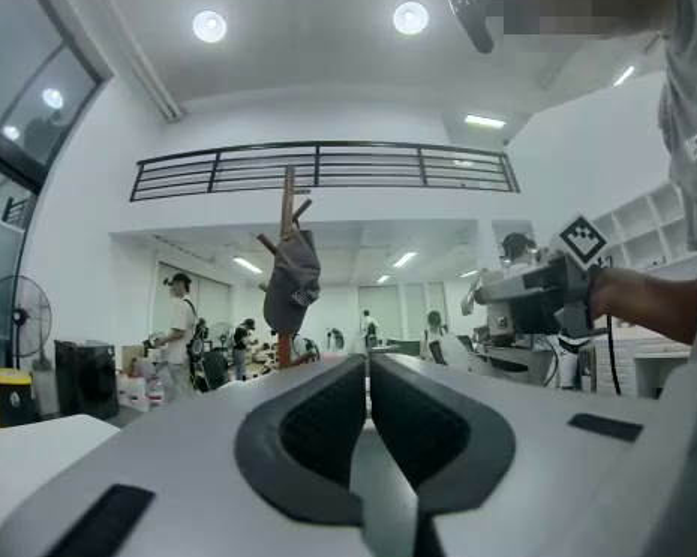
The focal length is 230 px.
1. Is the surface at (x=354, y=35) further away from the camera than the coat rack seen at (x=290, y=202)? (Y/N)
Y
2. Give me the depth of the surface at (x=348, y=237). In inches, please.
125.0 in or so.
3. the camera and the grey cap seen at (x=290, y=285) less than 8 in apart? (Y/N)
N
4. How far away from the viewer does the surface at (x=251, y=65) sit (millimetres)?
Maybe 2488 mm.
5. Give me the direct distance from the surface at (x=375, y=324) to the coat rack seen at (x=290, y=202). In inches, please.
approx 220.8 in
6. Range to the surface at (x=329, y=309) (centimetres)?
That's 614.8 cm.
